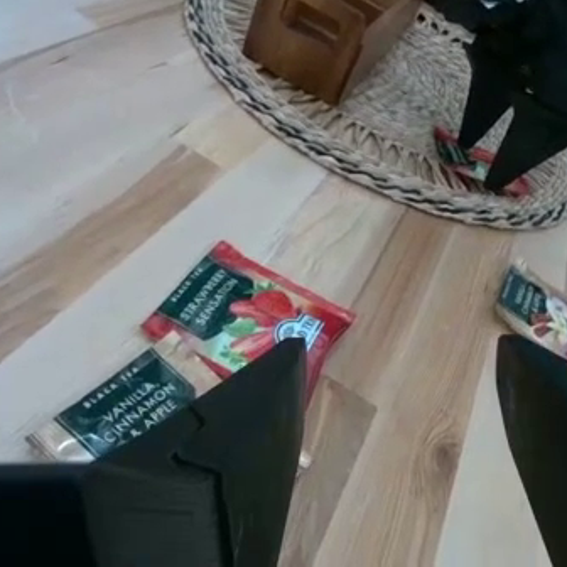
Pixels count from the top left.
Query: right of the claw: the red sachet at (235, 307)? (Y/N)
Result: N.
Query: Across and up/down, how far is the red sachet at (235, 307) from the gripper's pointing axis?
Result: Left: 0.065 m, down: 0.046 m.
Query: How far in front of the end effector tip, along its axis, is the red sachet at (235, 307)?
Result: Approx. 0.131 m.
